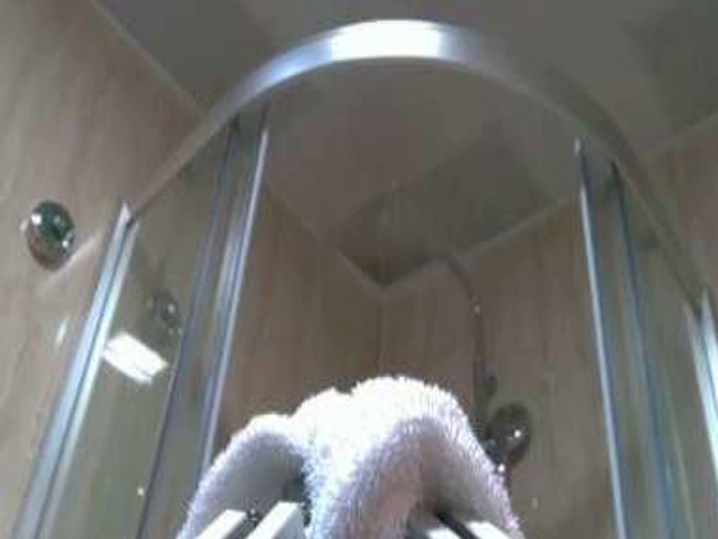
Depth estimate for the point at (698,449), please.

About 108.9 cm

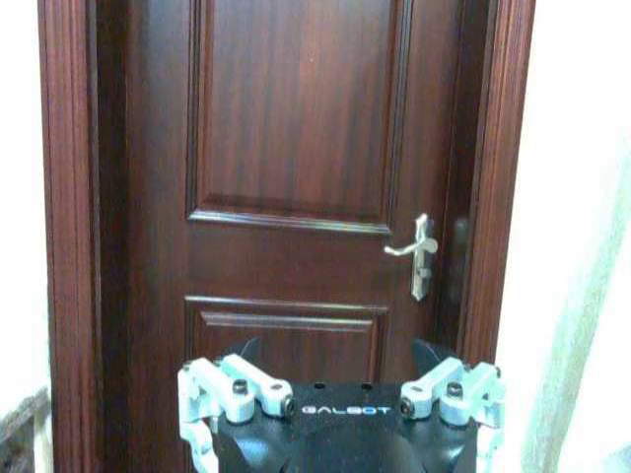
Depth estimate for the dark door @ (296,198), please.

About 68.1 cm

